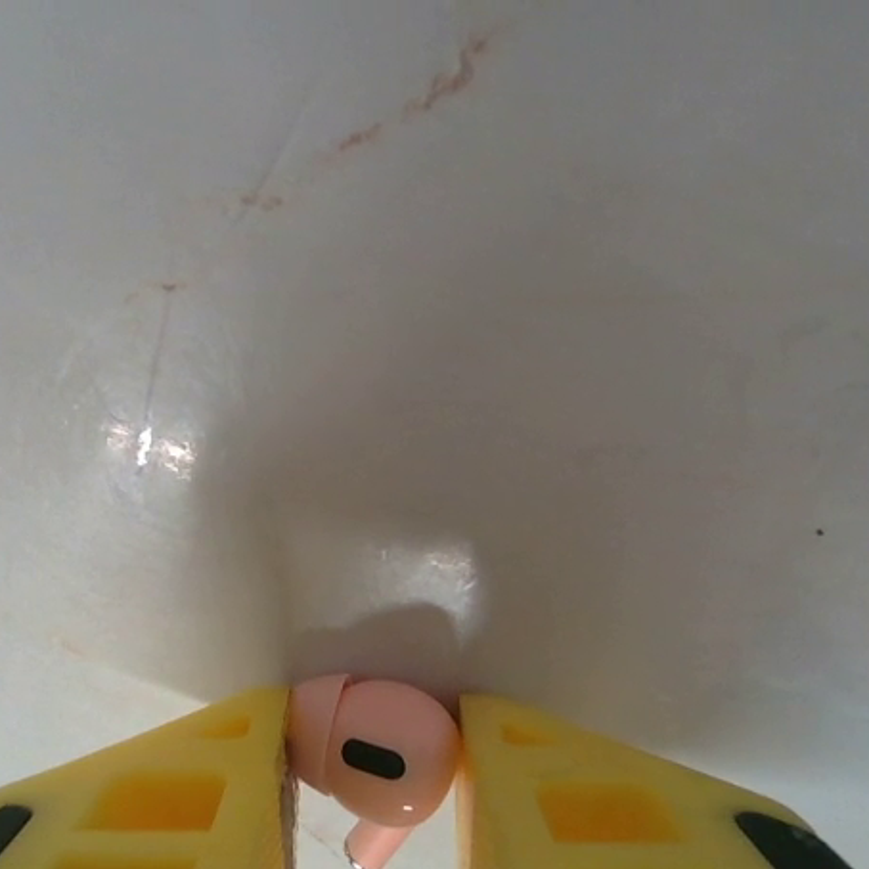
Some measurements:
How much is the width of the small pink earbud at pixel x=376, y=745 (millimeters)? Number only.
17
